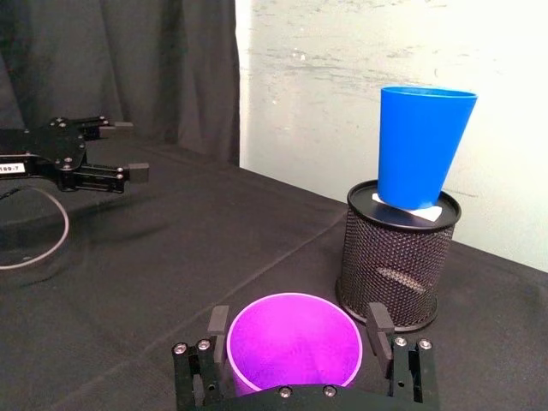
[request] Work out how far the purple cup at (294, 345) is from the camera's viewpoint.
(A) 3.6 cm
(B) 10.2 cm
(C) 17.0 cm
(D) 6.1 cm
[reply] C
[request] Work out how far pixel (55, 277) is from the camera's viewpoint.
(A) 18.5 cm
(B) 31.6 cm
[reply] B
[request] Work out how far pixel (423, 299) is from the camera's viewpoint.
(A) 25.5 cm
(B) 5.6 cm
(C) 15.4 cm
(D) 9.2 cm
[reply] A
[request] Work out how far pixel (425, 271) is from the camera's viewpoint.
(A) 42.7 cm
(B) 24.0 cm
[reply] B
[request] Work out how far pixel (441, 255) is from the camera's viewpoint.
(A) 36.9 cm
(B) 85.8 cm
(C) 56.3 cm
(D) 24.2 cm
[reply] D
